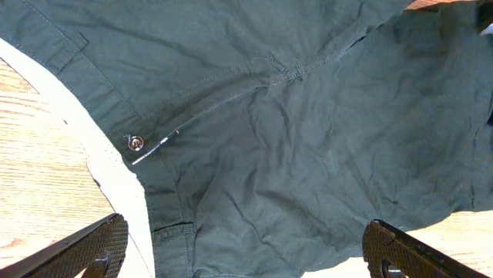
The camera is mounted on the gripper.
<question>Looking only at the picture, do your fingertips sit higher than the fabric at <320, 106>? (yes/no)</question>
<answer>No.</answer>
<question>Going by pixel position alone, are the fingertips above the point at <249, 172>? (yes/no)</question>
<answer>No.</answer>
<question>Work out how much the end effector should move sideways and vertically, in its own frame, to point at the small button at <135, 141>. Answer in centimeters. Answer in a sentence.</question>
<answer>The alignment correction needed for the small button at <135, 141> in the gripper frame is 12.6 cm left and 5.4 cm down.</answer>
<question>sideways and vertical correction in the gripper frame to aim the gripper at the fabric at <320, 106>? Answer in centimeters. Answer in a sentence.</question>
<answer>The in-plane displacement from the gripper axis to the fabric at <320, 106> amounts to 9.1 cm right and 2.8 cm down.</answer>
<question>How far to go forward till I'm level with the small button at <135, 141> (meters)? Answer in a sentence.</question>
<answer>Along the gripper's pointing direction, the small button at <135, 141> lies ahead of the fingertips by 0.181 m.</answer>
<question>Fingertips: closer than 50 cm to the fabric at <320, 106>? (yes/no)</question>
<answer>Yes.</answer>
